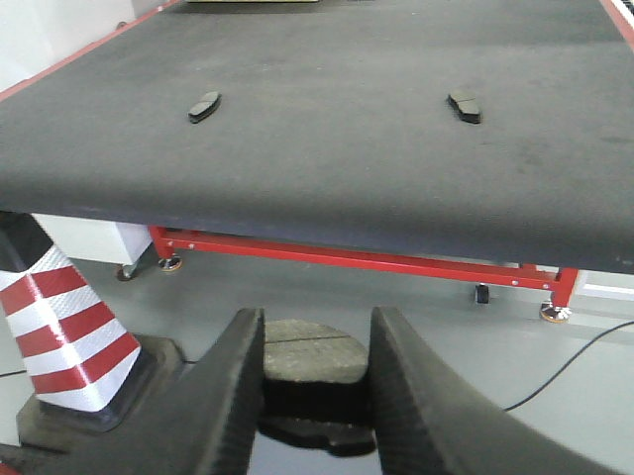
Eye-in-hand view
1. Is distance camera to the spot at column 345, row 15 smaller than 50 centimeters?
no
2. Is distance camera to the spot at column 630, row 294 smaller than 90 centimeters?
no
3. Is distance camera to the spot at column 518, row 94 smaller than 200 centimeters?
yes
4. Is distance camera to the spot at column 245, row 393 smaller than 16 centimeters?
yes
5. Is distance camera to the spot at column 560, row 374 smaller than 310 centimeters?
yes
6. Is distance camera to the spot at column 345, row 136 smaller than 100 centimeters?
yes
